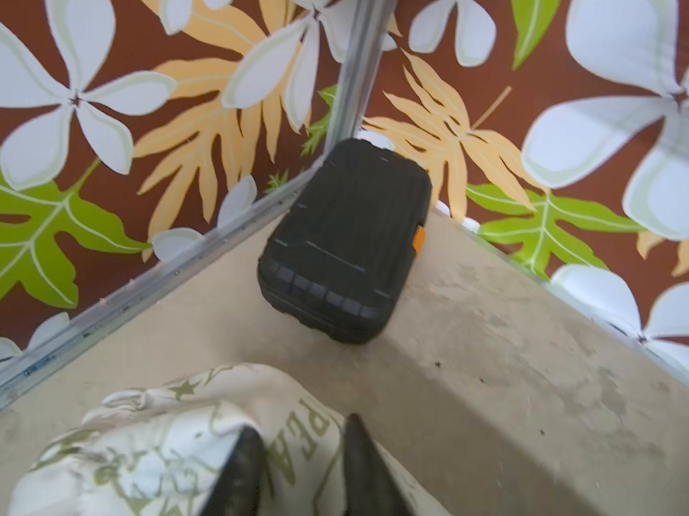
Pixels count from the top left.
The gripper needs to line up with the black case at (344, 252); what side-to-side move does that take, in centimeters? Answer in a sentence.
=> The lateral move that lines the hand up with the black case at (344, 252) is 4.2 cm right.
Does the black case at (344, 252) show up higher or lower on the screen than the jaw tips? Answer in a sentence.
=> In the photo, the black case at (344, 252) appears higher than the jaw tips.
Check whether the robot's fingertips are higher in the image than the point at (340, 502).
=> Yes.
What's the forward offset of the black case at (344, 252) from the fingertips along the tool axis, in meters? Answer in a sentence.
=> The gripper's remaining advance to be level with the black case at (344, 252) is 0.234 m.
